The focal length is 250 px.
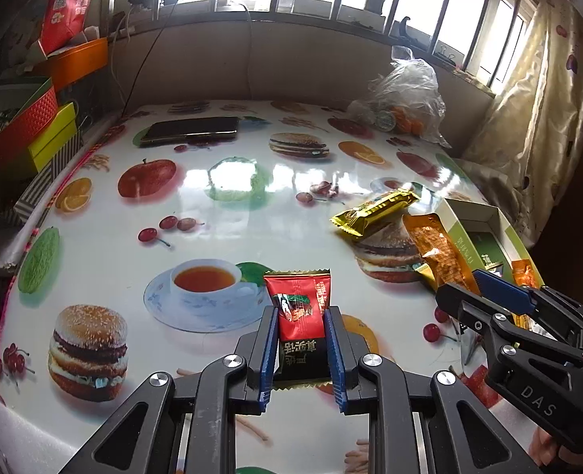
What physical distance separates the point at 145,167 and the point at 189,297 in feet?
0.704

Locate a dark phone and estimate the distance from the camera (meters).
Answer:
(191, 130), 0.348 meters

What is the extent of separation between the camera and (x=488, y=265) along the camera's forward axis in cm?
25.0

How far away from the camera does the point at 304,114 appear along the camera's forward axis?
46.5cm

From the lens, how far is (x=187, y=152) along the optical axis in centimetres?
31.8

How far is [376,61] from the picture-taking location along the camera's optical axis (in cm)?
47.1

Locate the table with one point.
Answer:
[205, 231]

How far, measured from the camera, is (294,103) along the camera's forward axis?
503mm

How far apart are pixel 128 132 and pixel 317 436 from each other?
0.518m

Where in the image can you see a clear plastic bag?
[406,99]

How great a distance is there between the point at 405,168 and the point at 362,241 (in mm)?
217

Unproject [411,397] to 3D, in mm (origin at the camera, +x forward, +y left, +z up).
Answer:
(59, -38, -51)

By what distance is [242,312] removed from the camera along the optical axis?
0.592ft

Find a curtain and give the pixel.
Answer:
(536,115)

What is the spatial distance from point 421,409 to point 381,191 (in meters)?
0.293

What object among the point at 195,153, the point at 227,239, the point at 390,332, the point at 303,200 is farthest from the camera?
the point at 195,153

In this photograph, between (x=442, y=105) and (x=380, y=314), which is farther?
(x=442, y=105)

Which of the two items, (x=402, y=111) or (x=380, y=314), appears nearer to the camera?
(x=380, y=314)

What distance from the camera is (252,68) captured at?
1.541 feet

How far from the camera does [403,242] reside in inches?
10.05

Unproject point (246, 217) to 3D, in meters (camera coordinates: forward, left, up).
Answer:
(0.247, 0.046, 0.020)
